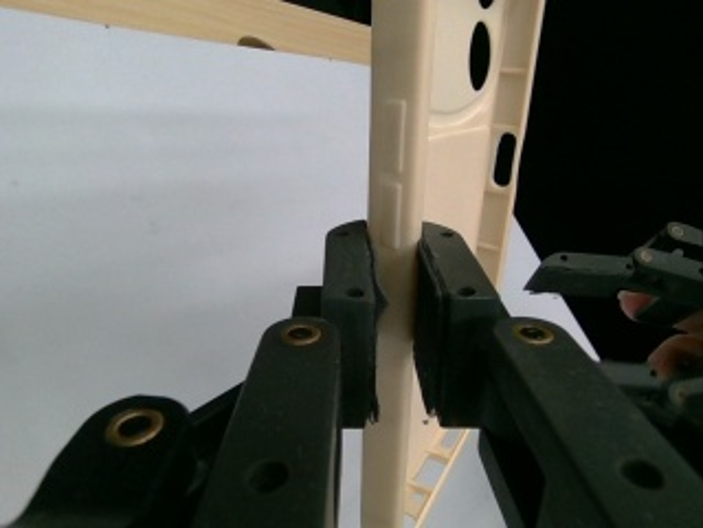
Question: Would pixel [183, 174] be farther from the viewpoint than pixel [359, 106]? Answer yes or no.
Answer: No

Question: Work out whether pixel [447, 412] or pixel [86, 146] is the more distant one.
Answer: Pixel [86, 146]

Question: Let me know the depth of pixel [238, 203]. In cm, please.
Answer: 30.3 centimeters

